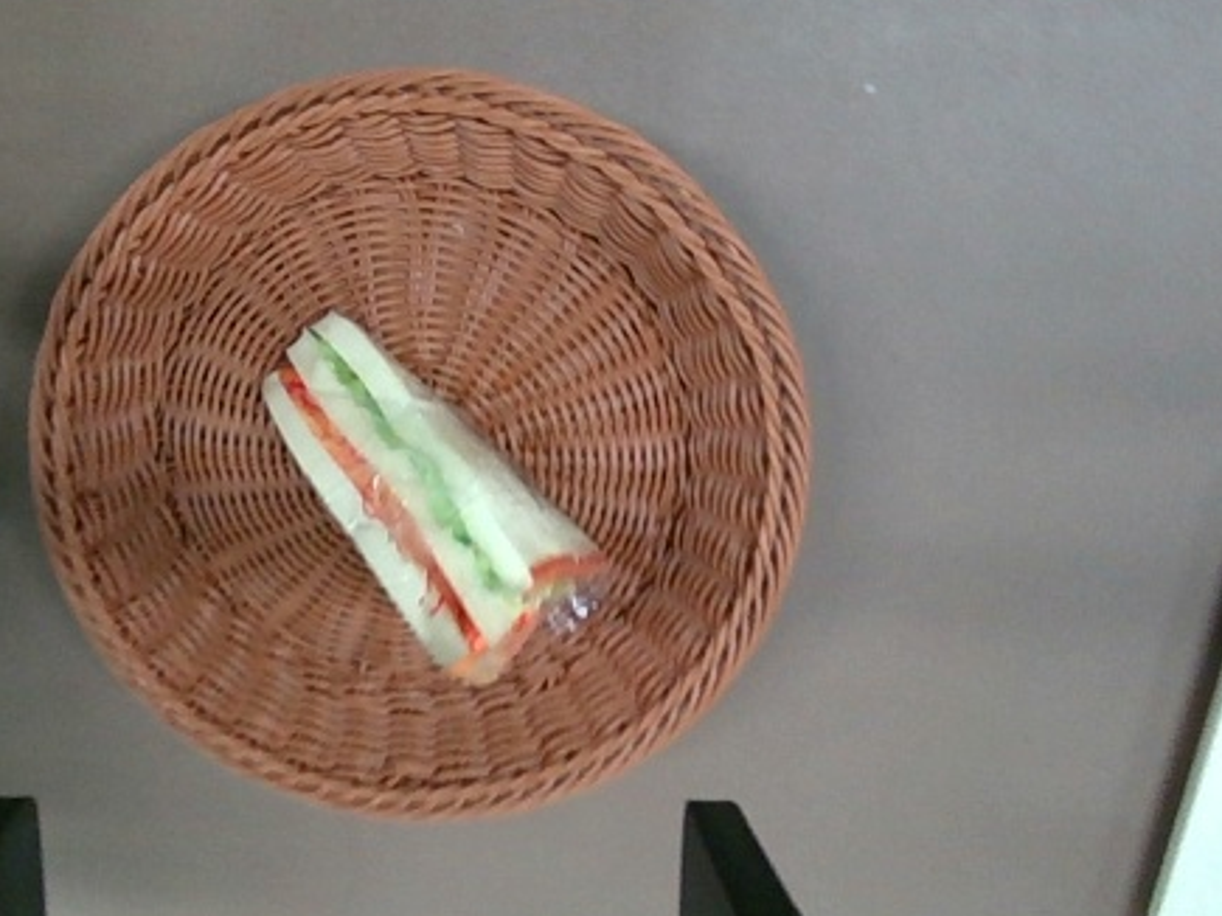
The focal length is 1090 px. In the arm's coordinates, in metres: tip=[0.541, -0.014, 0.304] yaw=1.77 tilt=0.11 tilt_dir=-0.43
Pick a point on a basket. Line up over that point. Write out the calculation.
Basket: at (672, 288)
Spot straight below the gripper: (455, 454)
Gap right in the image ≈ 0.079 m
Gap up in the image ≈ 0.051 m
Image right, in the arm's axes = (cos(yaw), sin(yaw)) = (cos(1.77), sin(1.77)) = (-0.198, 0.980)
Image up, in the arm's axes = (-sin(yaw), cos(yaw)) = (-0.980, -0.198)
Move = gap right * image right + gap up * image up = 0.079 * (-0.198, 0.980) + 0.051 * (-0.980, -0.198) = (-0.066, 0.067) m
New position = tip + move = (0.541, -0.014) + (-0.066, 0.067) = (0.475, 0.053) m
Length of the move = sqrt((-0.066)^2 + 0.067^2) = 0.094 m
Lined up before moving (within 0.02 m)? 0.094 >= 0.02, so no
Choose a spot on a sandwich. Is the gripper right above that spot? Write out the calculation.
Sandwich: at (428, 501)
Spot straight below the gripper: (455, 454)
Gap right in the image ≈ -0.009 m
Gap up in the image ≈ -0.014 m
Image right, in the arm's axes = (cos(yaw), sin(yaw)) = (cos(1.77), sin(1.77)) = (-0.198, 0.980)
Image up, in the arm's axes = (-sin(yaw), cos(yaw)) = (-0.980, -0.198)
Move = gap right * image right + gap up * image up = -0.009 * (-0.198, 0.980) + (-0.014) * (-0.980, -0.198) = (0.016, -0.006) m
New position = tip + move = (0.541, -0.014) + (0.016, -0.006) = (0.557, -0.020) m
Length of the move = sqrt(0.016^2 + (-0.006)^2) = 0.017 m
Lined up (within 0.02 m)? 0.017 < 0.02, so yes
